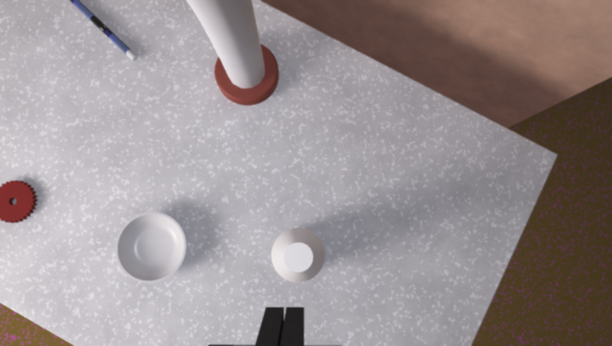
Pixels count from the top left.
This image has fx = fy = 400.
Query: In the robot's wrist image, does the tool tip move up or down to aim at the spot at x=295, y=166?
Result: up
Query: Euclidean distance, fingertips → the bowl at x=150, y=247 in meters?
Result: 0.444
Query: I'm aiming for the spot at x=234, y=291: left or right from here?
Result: left
